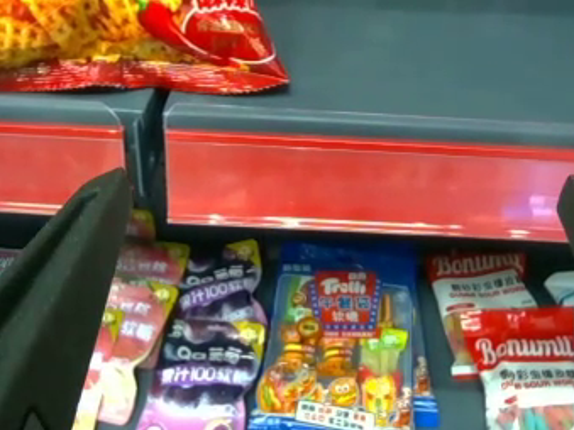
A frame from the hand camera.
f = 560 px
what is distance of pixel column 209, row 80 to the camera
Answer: ~216 mm.
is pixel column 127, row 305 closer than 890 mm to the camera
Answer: Yes.
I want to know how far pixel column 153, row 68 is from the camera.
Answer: ~217 mm.
